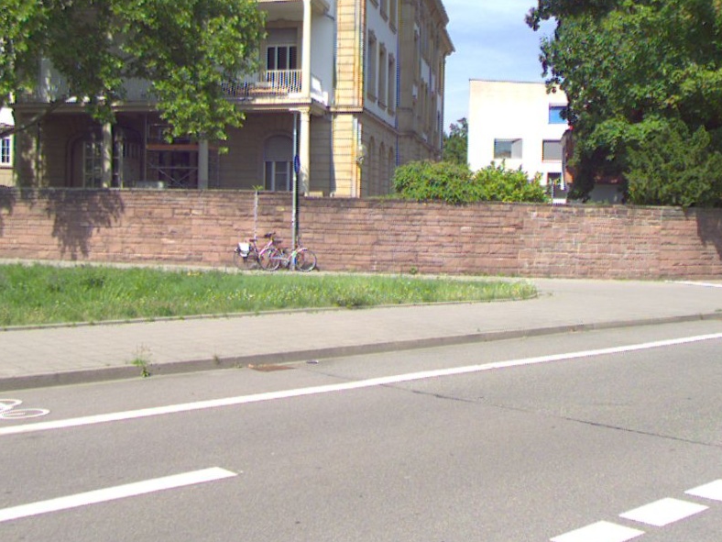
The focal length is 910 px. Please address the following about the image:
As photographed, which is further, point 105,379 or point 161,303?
point 161,303

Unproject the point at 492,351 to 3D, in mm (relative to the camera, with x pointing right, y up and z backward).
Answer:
(1726, -1025, -12334)

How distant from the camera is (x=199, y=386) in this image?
29.5 feet

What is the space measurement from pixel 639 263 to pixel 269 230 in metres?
11.8

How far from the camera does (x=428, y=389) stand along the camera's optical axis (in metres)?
9.21

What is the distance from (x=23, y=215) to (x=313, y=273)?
1176 centimetres

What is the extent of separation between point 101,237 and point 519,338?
1760 centimetres

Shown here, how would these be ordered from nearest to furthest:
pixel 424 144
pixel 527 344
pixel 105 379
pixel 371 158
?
1. pixel 105 379
2. pixel 527 344
3. pixel 371 158
4. pixel 424 144

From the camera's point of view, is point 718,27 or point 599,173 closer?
point 718,27

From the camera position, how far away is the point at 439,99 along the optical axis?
71908mm

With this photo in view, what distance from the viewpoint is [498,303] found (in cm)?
1805

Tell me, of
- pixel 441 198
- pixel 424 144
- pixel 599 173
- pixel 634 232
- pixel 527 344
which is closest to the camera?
pixel 527 344

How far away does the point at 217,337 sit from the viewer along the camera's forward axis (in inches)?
462

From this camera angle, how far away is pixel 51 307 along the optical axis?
1293cm

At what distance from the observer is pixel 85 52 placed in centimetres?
2736

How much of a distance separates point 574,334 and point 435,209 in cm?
1309

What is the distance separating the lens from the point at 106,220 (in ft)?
91.4

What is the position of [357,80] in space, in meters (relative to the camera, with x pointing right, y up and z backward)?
(-0.18, 7.95, -39.32)

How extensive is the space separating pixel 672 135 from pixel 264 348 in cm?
2254

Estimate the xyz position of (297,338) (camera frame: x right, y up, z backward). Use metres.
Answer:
(-0.85, -0.86, -12.05)

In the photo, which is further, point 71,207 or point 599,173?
point 599,173

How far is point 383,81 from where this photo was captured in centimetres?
4604

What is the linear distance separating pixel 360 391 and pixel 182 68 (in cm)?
2046
